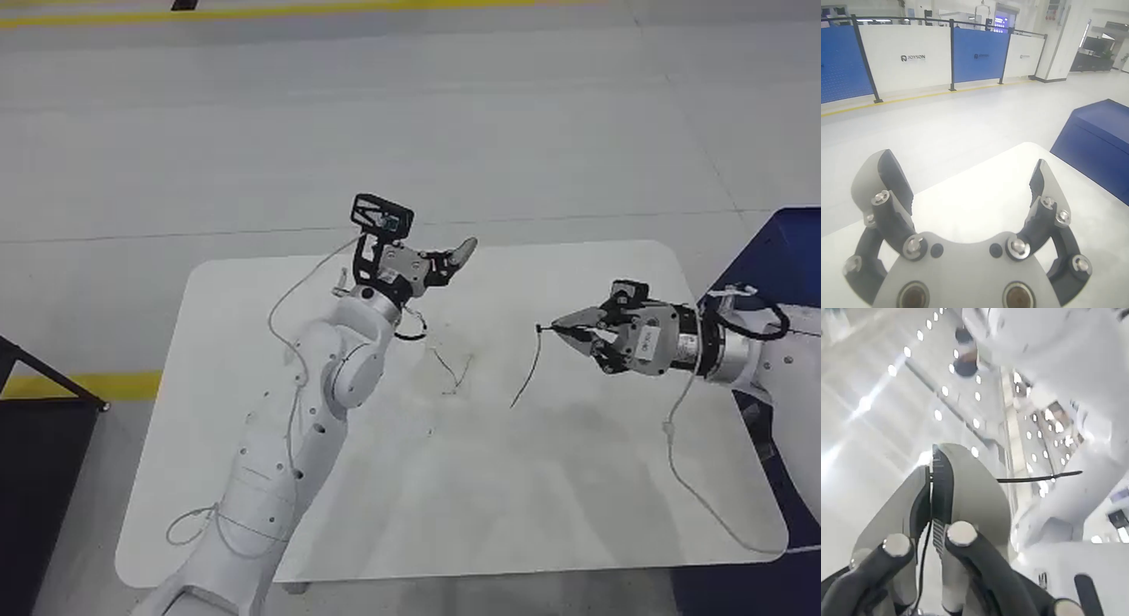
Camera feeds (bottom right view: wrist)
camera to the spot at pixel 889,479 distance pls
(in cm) Depth: 477.4 cm.
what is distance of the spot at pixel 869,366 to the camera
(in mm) 5445 mm or so.
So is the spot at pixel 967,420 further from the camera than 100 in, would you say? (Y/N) Y.
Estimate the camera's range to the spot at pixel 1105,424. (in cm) 41.2 cm or so.
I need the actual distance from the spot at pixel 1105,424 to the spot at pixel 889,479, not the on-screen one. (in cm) Straight line: 464.4 cm.
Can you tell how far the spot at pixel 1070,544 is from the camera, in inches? About 19.0 in.
